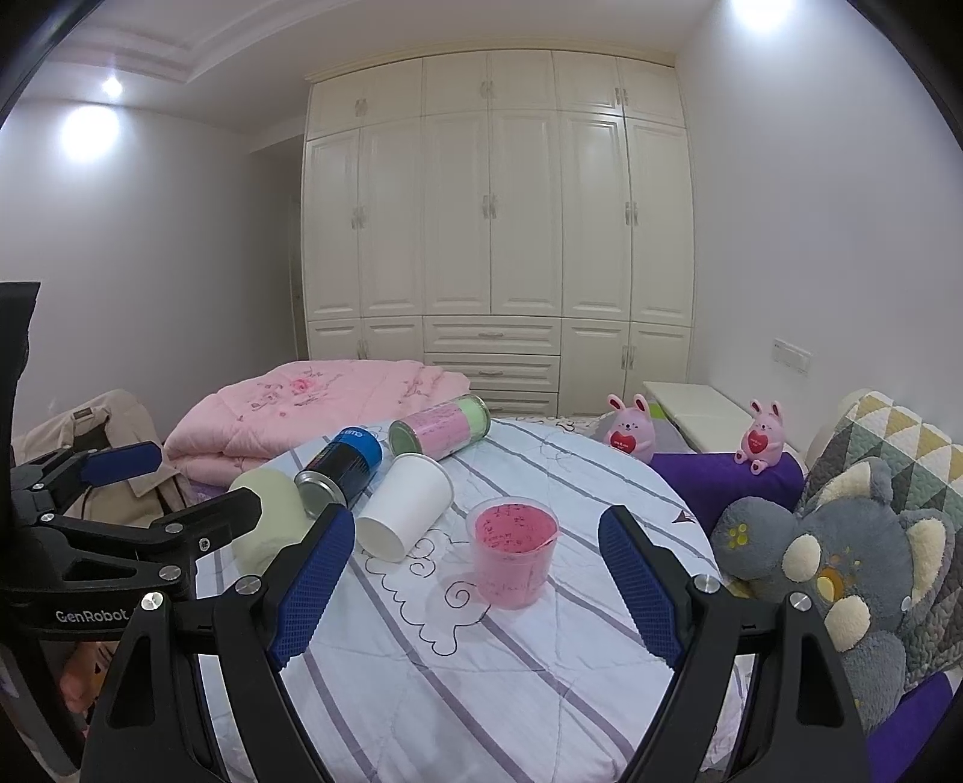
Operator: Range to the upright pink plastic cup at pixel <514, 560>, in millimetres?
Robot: Around 223 mm.
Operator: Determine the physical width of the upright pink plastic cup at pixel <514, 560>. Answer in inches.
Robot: I'd estimate 2.2 in.
